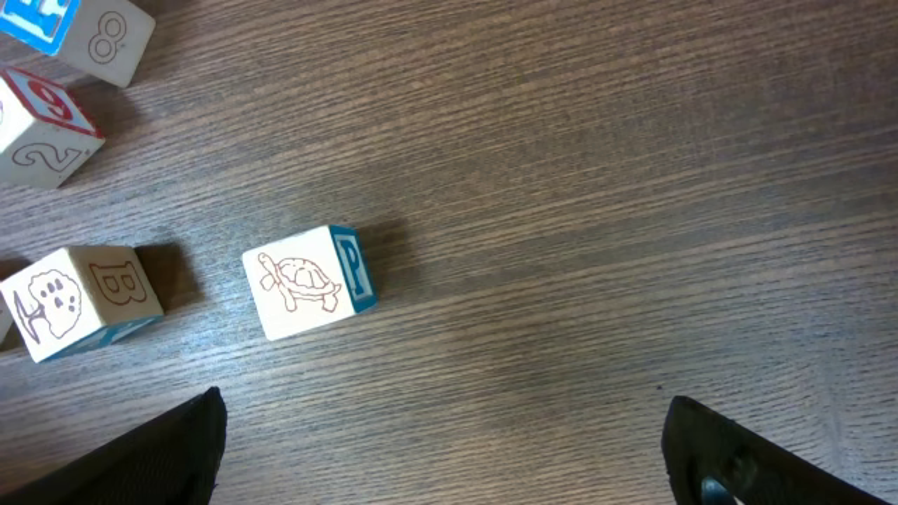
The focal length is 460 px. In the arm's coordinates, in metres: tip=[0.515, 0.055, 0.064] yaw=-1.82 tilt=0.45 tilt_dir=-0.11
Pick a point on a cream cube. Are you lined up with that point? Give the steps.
Cream cube: at (51, 138)
Where the gripper would land: (459, 350)
Error right in the image ≈ -0.146 m
Error up in the image ≈ 0.075 m
Image right, in the arm's axes = (cos(yaw), sin(yaw)) = (cos(-1.82), sin(-1.82)) = (-0.247, -0.969)
Image up, in the arm's axes = (-sin(yaw), cos(yaw)) = (0.969, -0.247)
Move = error right × image right + error up × image up = -0.146 × (-0.247, -0.969) + 0.075 × (0.969, -0.247) = (0.109, 0.123) m
Goal = tip + move = (0.515, 0.055) + (0.109, 0.123) = (0.624, 0.178) m
Distance to move = √(0.109² + 0.123²) = 0.164 m
Lined up (within 0.02 m)? 0.164 ≥ 0.02, so no
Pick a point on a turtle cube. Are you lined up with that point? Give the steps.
Turtle cube: at (306, 271)
Where the gripper would land: (459, 350)
Error right in the image ≈ -0.045 m
Error up in the image ≈ 0.029 m
Image right, in the arm's axes = (cos(yaw), sin(yaw)) = (cos(-1.82), sin(-1.82)) = (-0.247, -0.969)
Image up, in the arm's axes = (-sin(yaw), cos(yaw)) = (0.969, -0.247)
Move = error right × image right + error up × image up = -0.045 × (-0.247, -0.969) + 0.029 × (0.969, -0.247) = (0.039, 0.036) m
Goal = tip + move = (0.515, 0.055) + (0.039, 0.036) = (0.554, 0.091) m
Distance to move = √(0.039² + 0.036²) = 0.053 m
Lined up (within 0.02 m)? 0.053 ≥ 0.02, so no
